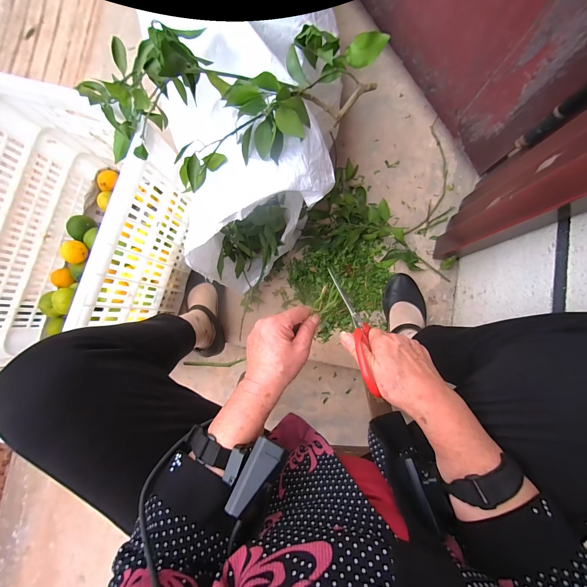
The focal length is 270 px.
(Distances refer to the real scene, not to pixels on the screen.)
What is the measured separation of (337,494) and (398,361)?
151mm

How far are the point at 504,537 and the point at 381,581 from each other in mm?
138

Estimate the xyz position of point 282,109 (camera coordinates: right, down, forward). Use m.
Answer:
(-0.014, -0.234, 0.348)

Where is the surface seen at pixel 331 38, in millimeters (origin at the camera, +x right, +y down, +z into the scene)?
(57, -387, 415)

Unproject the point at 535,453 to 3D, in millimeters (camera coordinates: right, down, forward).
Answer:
(235, 156, 266)

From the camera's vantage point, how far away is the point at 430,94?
640 mm

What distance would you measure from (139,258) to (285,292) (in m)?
0.33

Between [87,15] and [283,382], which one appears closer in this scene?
[283,382]

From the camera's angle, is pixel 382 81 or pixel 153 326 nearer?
pixel 153 326

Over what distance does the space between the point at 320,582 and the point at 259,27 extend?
0.63 metres

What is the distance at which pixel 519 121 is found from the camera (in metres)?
0.50

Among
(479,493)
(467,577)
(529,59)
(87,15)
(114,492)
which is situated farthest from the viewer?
(87,15)

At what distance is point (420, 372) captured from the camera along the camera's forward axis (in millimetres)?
301

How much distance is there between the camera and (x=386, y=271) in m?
0.68

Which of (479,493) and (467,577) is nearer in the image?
(467,577)

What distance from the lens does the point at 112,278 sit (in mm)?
477

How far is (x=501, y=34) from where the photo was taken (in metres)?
0.45

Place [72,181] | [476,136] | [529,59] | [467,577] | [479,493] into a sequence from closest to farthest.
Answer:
[467,577] → [479,493] → [529,59] → [476,136] → [72,181]

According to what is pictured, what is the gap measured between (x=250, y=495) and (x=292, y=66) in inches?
21.20

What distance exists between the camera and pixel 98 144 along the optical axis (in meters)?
0.58

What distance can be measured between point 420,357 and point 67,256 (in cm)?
76.4

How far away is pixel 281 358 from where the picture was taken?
12.18 inches

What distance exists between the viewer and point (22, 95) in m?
0.47
